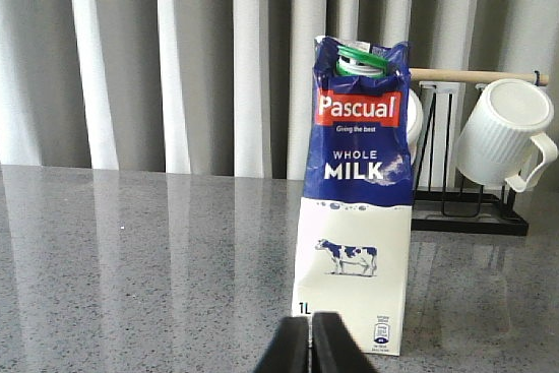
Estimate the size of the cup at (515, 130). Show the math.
Actual size ≈ 11.3 cm
Opposite edges: (488, 184), (538, 88)
Size in pixels = √((538 − 488)² + (184 − 88)²) = 108 px
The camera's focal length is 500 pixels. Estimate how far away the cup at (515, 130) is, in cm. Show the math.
Distance from the camera = focal length × actual size / size in pixels = 500 × 11.3 / 108 = 52.3 cm
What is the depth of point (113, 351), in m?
0.328
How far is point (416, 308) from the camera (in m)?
0.396
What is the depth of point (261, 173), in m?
0.769
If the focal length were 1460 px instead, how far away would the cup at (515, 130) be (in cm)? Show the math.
Distance from the camera = focal length × actual size / size in pixels = 1460 × 11.3 / 108 = 152.8 cm
